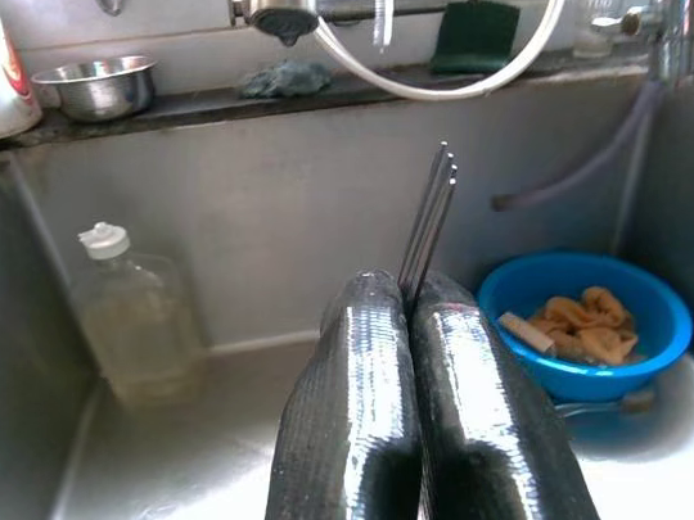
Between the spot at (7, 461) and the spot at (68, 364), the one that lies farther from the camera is the spot at (68, 364).
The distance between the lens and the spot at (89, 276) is 15.4 inches.
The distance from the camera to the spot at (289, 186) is 16.5 inches.
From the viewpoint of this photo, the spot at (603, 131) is 17.4 inches away.
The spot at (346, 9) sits 14.5 inches from the camera.
